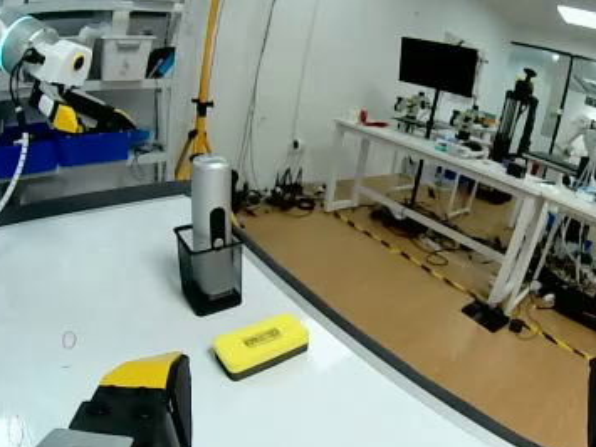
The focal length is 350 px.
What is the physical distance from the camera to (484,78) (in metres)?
4.352

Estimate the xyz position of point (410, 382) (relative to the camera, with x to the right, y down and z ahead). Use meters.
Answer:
(0.120, 0.186, 0.366)

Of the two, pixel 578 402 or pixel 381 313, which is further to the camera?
pixel 381 313

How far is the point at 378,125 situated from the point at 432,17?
6.239ft

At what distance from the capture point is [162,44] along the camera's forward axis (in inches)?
78.10

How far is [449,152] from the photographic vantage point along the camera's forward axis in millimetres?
1871

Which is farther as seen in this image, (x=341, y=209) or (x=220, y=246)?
(x=341, y=209)

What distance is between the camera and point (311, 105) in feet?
9.783

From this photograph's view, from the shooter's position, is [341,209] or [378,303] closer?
[378,303]

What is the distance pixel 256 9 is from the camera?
7.599ft

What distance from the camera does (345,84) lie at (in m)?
3.086

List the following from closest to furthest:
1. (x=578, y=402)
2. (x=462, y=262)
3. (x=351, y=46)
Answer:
(x=578, y=402) → (x=462, y=262) → (x=351, y=46)

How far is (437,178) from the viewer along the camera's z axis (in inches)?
147.04

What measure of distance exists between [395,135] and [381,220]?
81.0 centimetres

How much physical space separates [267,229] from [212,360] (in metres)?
2.111

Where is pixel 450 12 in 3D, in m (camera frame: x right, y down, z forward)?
(1.703, -2.575, 3.437)

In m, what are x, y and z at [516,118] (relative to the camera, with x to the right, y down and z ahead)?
(2.468, -1.232, 3.391)

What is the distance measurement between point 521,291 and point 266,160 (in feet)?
7.190

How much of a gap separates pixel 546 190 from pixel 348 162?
2.202 m

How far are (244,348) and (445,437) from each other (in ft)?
0.760

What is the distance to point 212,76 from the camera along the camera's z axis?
2383 millimetres

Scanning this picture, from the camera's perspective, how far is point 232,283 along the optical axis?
475 millimetres

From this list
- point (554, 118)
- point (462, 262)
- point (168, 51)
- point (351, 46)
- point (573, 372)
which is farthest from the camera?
point (554, 118)
